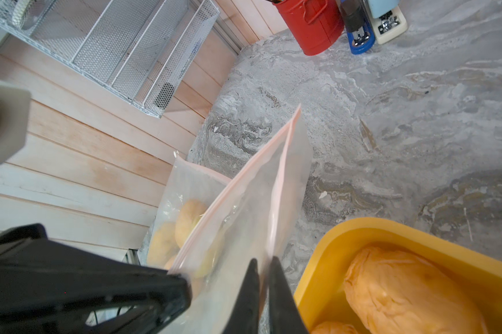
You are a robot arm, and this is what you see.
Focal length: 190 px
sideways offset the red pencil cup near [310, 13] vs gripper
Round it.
8 cm to the right

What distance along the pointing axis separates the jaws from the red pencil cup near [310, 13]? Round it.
35 cm

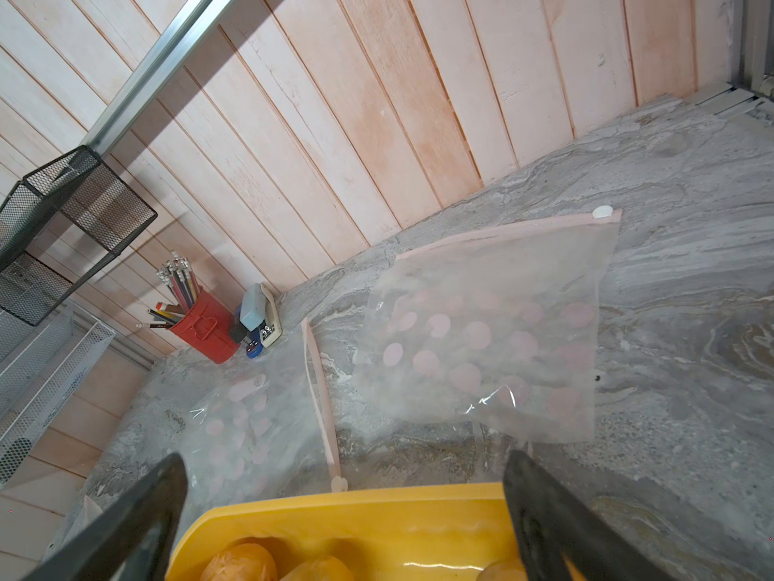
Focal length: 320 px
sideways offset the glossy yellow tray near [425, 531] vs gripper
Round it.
6 cm to the right

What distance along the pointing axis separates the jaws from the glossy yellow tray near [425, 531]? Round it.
7 cm

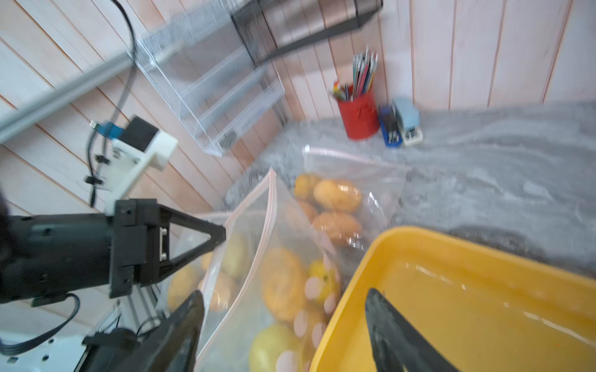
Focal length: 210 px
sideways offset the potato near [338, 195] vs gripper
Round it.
10 cm to the right

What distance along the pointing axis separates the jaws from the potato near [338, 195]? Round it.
28 cm

